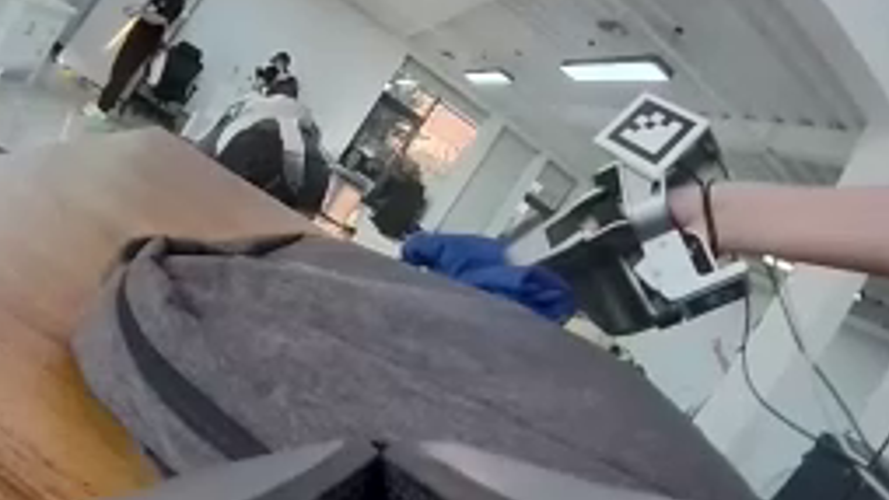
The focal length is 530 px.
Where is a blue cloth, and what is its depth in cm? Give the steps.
Position in the image: (470, 260)
Opposite edges: (409, 234), (575, 301)
Span in pixels = √((575 - 409)² + (301 - 234)²) = 179 px
Physical span ≈ 14.9 cm
Distance = focal length × physical span / span in pixels = 530 × 14.9 / 179 = 44.1 cm
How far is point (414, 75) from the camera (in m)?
4.688
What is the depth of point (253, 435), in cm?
18.5
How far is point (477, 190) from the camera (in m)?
4.696
